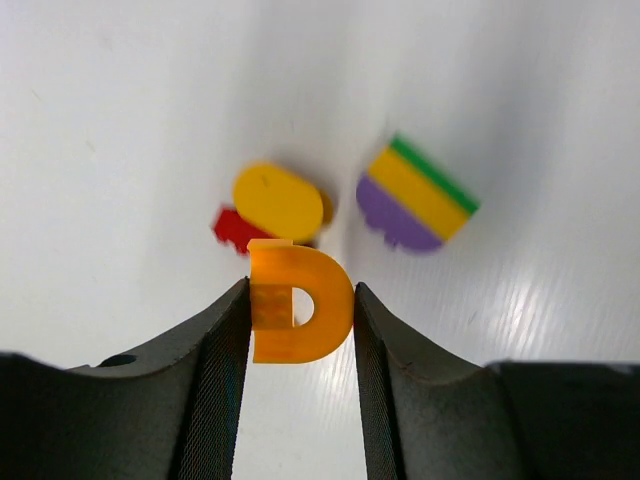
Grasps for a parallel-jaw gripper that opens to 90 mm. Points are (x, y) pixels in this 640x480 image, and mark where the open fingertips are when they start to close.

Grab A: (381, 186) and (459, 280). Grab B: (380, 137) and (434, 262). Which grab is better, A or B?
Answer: B

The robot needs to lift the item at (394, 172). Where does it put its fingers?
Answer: [[371, 246], [448, 159]]

